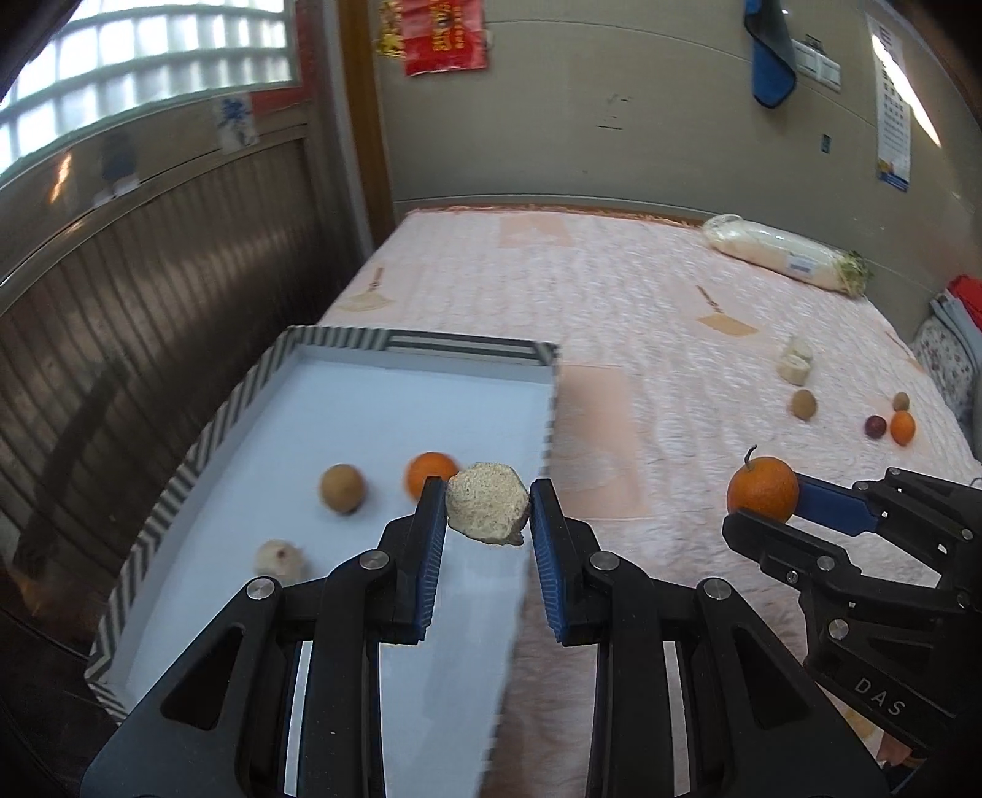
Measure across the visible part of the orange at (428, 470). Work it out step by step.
True size ≈ 2.9 cm
Opposite edges: (405, 487), (449, 456)
Size in the image = √((449 − 405)² + (487 − 456)²) = 54 px
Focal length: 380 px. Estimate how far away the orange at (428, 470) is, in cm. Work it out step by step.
Distance = focal length × true size ÷ size in the image = 380 × 2.9 ÷ 54 = 20.4 cm
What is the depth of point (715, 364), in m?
0.288
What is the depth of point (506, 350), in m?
0.264
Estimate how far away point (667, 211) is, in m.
0.674
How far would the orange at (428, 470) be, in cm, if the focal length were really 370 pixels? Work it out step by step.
Distance = focal length × true size ÷ size in the image = 370 × 2.9 ÷ 54 = 19.9 cm
